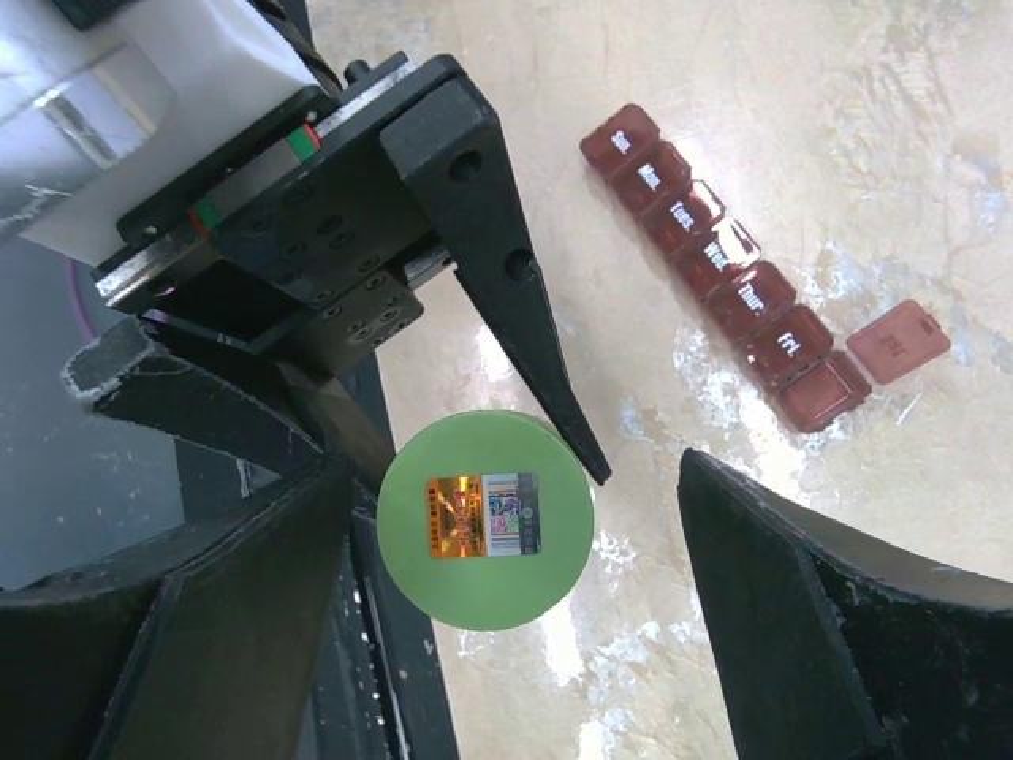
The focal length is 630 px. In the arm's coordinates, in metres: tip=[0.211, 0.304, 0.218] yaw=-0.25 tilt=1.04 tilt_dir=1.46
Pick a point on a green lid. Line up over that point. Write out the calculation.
Green lid: at (483, 510)
Where the gripper would land: (513, 464)
Offset right in the image ~ -0.005 m
Offset up in the image ~ -0.010 m
Image right, in the arm's axes = (cos(yaw), sin(yaw)) = (cos(-0.25), sin(-0.25)) = (0.969, -0.247)
Image up, in the arm's axes = (-sin(yaw), cos(yaw)) = (0.247, 0.969)
Move = offset right * image right + offset up * image up = -0.005 * (0.969, -0.247) + (-0.010) * (0.247, 0.969) = (-0.007, -0.008) m
Target = tip + move = (0.211, 0.304) + (-0.007, -0.008) = (0.204, 0.296) m
Distance to move = sqrt((-0.007)**2 + (-0.008)**2) = 0.011 m
Lined up to begin with (within 0.02 m)? 0.011 < 0.02, so yes
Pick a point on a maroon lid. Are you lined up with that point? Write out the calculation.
Maroon lid: at (757, 296)
Where the gripper would land: (513, 464)
Offset right in the image ~ 0.083 m
Offset up in the image ~ 0.088 m
Image right, in the arm's axes = (cos(yaw), sin(yaw)) = (cos(-0.25), sin(-0.25)) = (0.969, -0.247)
Image up, in the arm's axes = (-sin(yaw), cos(yaw)) = (0.247, 0.969)
Move = offset right * image right + offset up * image up = 0.083 * (0.969, -0.247) + 0.088 * (0.247, 0.969) = (0.102, 0.065) m
Target = tip + move = (0.211, 0.304) + (0.102, 0.065) = (0.313, 0.369) m
Distance to move = sqrt(0.102**2 + 0.065**2) = 0.121 m
Lined up (within 0.02 m)? 0.121 >= 0.02, so no
